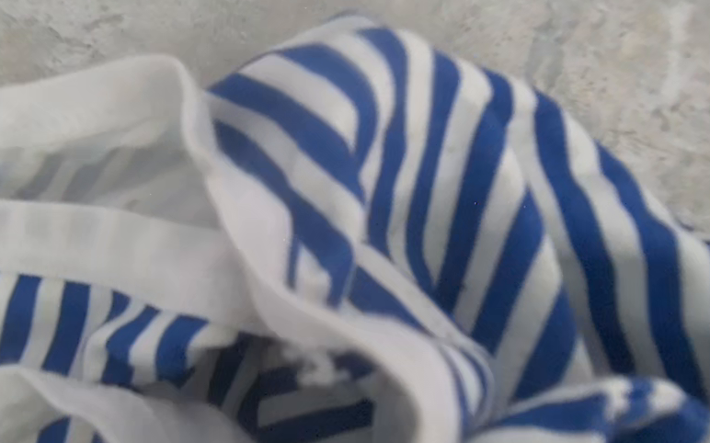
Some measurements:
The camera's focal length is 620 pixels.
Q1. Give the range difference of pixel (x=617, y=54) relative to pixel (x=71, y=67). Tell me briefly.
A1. by 22 millimeters

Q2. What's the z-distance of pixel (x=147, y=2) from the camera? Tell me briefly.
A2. About 153 millimeters from the camera.

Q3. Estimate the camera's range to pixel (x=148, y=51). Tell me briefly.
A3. 151 millimeters or so.

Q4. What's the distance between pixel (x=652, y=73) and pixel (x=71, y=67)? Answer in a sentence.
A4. That's roughly 141 millimeters.

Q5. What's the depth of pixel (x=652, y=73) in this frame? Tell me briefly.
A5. About 169 millimeters from the camera.

